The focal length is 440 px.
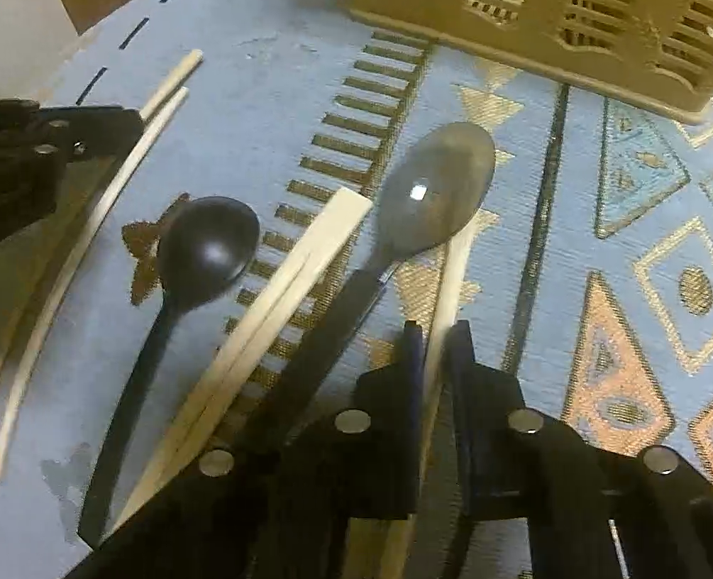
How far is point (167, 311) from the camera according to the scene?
143mm

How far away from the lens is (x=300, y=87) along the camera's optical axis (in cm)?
16.8

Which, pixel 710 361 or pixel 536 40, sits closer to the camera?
pixel 710 361

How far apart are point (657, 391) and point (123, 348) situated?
18.3 centimetres

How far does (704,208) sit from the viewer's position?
0.437ft

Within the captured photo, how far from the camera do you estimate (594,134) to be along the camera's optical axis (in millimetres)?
148

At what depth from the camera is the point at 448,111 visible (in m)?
0.157

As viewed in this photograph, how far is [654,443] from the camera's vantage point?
0.112 meters

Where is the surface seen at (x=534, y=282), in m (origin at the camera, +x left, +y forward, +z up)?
(-0.057, 0.133, 0.001)

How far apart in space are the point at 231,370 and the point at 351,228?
6.0 cm

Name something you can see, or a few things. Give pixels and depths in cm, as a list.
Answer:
- blue patterned mat [688, 197]: 13.5 cm

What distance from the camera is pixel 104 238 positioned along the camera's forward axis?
15.6 cm

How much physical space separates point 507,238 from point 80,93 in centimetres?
22.8

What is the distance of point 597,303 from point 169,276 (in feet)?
0.474

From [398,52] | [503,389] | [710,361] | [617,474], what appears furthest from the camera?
[398,52]

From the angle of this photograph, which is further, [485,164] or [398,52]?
[398,52]

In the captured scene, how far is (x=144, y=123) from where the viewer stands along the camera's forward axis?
0.170m

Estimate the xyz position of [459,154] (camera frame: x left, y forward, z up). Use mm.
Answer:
(-34, 138, 45)
